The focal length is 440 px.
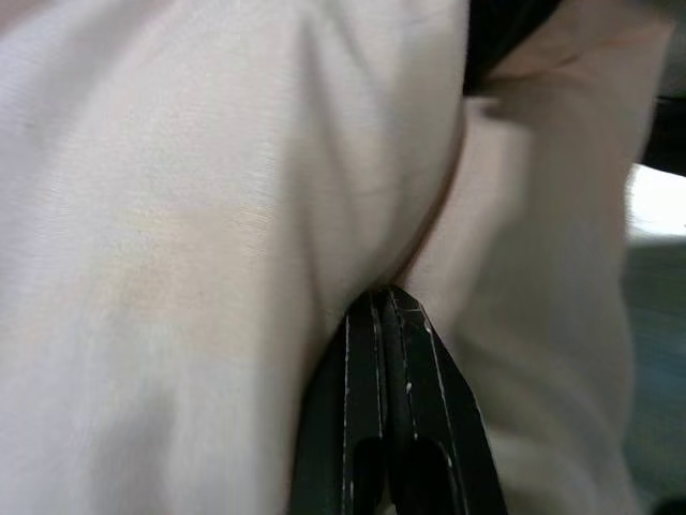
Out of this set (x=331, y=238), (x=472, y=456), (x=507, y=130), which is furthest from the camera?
(x=507, y=130)

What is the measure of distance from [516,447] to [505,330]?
28 millimetres

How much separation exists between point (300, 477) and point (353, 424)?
0.038 ft

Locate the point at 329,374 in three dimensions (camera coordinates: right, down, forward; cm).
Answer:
(-0.3, 2.0, 7.3)

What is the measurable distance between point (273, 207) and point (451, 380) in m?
0.042

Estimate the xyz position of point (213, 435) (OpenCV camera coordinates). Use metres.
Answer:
(-0.021, 0.028, 0.068)

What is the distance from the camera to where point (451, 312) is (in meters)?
0.095

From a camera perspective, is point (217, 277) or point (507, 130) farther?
point (507, 130)

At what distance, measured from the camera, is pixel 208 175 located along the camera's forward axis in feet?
0.272

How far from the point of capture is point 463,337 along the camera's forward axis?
0.090 metres

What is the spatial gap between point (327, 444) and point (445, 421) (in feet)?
0.060

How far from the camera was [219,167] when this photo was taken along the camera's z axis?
83mm

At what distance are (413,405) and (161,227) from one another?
0.055m

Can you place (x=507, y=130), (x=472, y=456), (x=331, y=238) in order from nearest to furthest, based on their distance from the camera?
(x=472, y=456)
(x=331, y=238)
(x=507, y=130)

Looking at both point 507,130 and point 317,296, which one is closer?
point 317,296

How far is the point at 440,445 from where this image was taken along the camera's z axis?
6.3 cm

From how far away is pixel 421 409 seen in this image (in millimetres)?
67

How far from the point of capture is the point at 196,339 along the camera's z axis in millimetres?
72

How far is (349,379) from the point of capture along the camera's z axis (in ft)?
0.235

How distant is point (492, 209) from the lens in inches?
4.43

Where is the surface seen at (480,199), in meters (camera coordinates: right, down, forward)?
(0.035, -0.015, 0.113)

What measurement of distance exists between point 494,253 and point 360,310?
0.158 feet

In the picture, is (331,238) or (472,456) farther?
(331,238)
